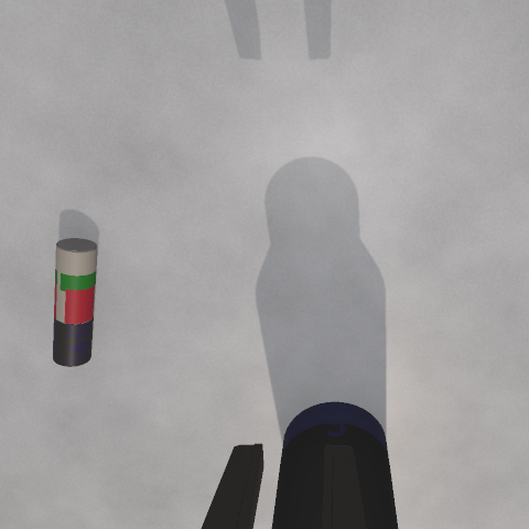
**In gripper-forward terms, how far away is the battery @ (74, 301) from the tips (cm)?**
8.5cm more.

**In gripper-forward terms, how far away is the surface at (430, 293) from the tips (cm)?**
10.0cm more.

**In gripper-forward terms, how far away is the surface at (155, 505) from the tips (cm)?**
9.8cm more.

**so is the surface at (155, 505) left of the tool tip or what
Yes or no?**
Yes.

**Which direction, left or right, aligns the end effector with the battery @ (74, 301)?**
For the battery @ (74, 301), it's left.

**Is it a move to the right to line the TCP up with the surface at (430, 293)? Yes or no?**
Yes.

